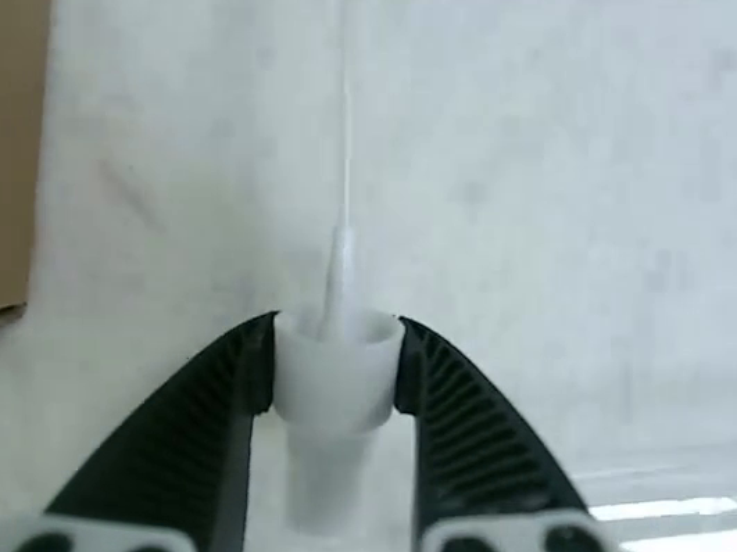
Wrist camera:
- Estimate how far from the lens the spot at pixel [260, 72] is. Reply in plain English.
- The spot at pixel [260, 72] appears at a camera distance of 0.157 meters.
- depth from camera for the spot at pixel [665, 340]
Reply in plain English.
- From the viewpoint of this photo, the spot at pixel [665, 340] is 0.166 meters away.
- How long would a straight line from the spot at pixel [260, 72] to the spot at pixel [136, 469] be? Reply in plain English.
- The distance from the spot at pixel [260, 72] to the spot at pixel [136, 469] is 0.103 meters.
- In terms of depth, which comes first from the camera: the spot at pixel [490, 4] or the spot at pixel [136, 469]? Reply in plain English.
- Comparing the spot at pixel [490, 4] with the spot at pixel [136, 469], the nearer to the camera is the spot at pixel [136, 469].
